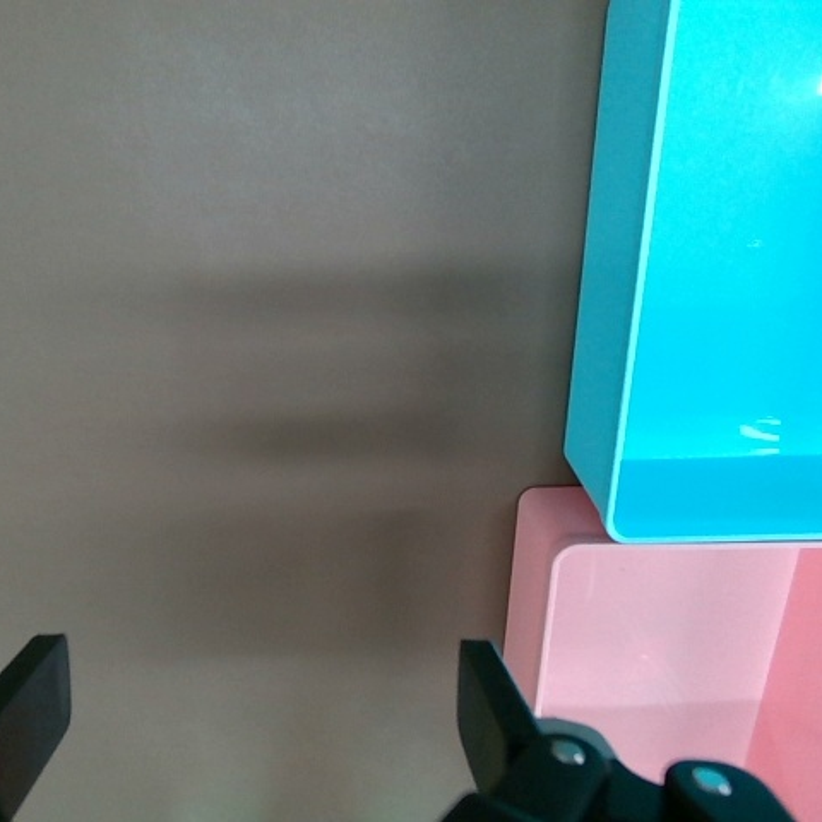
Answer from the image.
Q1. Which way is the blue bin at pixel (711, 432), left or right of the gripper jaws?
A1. right

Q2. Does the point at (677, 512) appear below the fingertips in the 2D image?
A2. no

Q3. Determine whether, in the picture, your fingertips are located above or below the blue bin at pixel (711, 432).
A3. below

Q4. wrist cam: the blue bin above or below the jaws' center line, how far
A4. 0.010 m up

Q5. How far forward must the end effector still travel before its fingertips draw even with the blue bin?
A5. approx. 0.310 m

